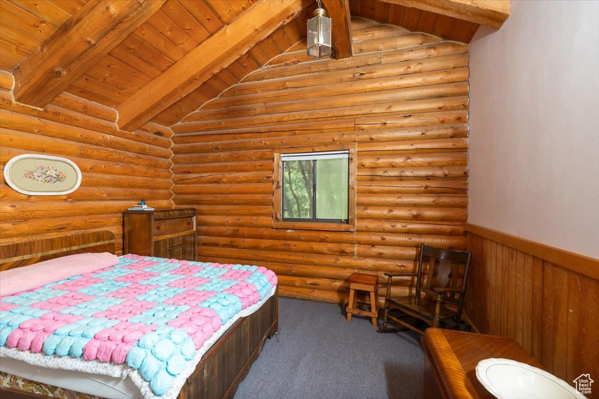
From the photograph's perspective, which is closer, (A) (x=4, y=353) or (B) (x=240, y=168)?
(A) (x=4, y=353)

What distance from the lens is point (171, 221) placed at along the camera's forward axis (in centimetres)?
430

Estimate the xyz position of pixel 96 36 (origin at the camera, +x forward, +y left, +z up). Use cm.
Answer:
(251, 207, 166)

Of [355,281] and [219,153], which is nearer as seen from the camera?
[355,281]

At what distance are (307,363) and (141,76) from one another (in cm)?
444

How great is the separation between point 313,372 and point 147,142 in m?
4.47

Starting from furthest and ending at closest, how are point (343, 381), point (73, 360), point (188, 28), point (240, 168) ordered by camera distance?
1. point (240, 168)
2. point (188, 28)
3. point (343, 381)
4. point (73, 360)

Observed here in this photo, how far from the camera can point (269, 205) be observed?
4512mm

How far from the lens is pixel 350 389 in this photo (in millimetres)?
2305

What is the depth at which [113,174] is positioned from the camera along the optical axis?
3898 mm

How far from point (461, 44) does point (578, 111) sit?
8.44 feet

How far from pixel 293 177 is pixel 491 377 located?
3.68m

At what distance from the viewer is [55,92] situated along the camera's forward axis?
9.30 ft

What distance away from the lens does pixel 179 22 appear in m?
3.12

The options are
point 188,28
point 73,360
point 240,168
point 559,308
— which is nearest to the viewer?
point 73,360

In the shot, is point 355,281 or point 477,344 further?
point 355,281

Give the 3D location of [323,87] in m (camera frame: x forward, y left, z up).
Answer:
(4.20, -0.40, 1.91)

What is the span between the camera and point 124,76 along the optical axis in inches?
138

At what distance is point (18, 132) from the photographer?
285cm

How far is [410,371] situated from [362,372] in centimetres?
52

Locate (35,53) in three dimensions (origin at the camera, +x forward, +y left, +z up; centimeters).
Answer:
(269, 287, 159)

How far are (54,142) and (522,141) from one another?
524 cm

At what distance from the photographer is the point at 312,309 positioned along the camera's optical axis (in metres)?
3.93
